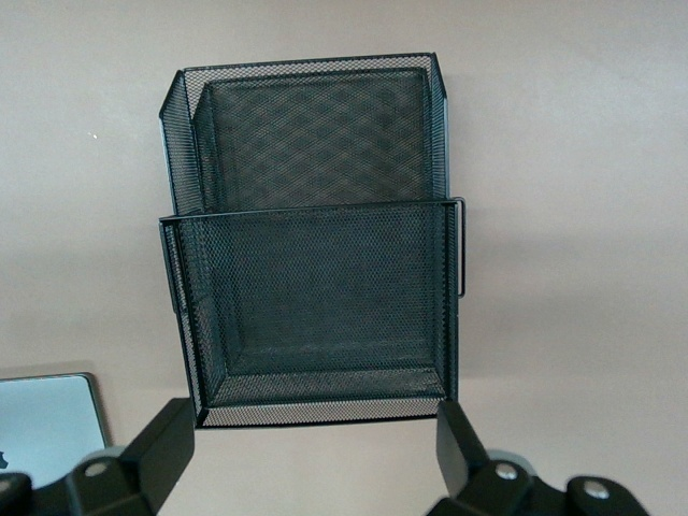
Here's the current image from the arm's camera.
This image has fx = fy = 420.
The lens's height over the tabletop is 491 millimeters.
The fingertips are 345 millimeters off the tabletop.
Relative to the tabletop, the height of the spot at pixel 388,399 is 130 millimeters.
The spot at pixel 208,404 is 128 millimeters above the tabletop.
